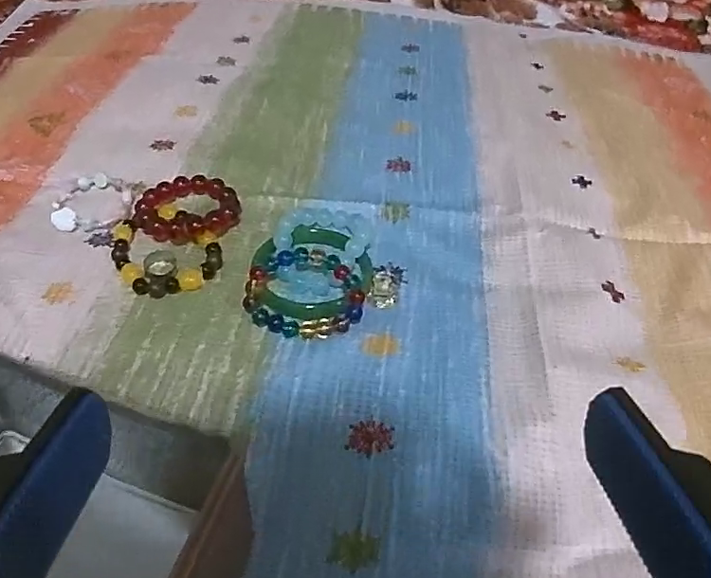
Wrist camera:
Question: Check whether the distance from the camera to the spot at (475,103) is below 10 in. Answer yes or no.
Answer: no

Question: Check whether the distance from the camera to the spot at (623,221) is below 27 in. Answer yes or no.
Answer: yes

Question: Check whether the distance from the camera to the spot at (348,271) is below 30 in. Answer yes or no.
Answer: yes

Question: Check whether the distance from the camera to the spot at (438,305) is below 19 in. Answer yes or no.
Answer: yes

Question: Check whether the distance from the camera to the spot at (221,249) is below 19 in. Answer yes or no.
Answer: yes

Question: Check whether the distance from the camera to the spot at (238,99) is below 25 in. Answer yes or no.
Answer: yes

